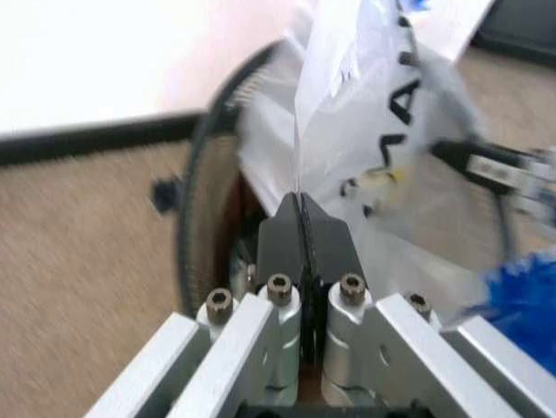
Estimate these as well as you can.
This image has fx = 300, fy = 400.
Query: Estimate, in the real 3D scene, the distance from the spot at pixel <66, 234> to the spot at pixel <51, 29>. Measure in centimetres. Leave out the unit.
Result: 22.0
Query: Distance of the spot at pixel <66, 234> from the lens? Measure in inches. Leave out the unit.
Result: 17.6
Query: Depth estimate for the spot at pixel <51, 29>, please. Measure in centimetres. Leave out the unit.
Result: 37.7
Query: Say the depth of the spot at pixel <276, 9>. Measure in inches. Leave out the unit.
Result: 18.6
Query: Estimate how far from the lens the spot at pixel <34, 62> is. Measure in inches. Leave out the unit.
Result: 15.5
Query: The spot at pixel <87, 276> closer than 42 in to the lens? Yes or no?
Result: Yes.
